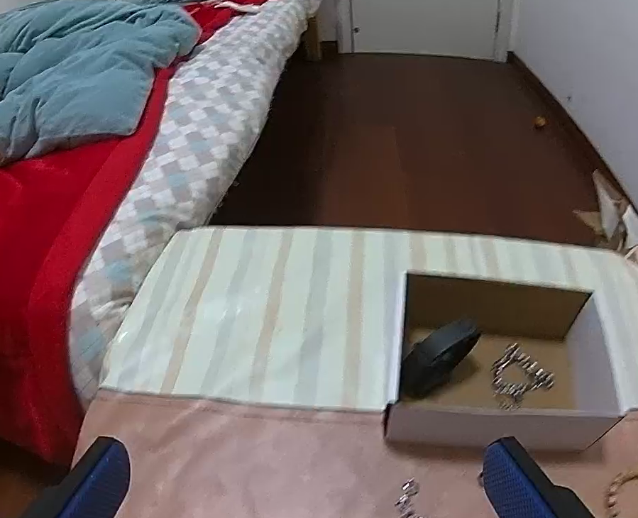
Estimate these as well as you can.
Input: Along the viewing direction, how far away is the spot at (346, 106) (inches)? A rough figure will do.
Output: 68 inches
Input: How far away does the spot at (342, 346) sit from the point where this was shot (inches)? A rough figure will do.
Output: 15 inches
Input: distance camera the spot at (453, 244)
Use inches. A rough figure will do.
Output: 19 inches
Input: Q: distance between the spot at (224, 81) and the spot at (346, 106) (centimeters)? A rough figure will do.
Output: 101 centimeters
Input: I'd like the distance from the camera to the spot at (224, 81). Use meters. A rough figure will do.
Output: 0.80 meters
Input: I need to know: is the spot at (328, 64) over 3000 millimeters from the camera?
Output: no
